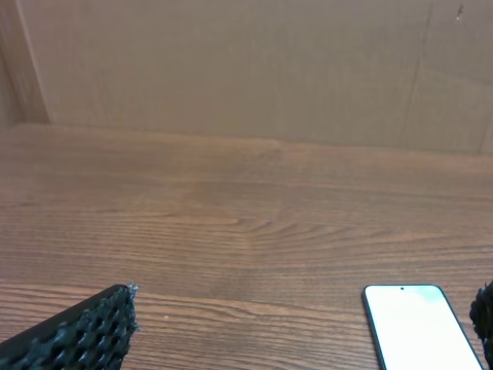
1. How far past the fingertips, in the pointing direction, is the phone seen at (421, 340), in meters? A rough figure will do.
The phone seen at (421, 340): 0.12 m.
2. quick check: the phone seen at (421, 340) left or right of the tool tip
I'd say right.
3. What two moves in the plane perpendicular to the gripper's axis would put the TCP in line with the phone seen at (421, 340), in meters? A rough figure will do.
Move the gripper 0.10 m to the right and 0.16 m down.
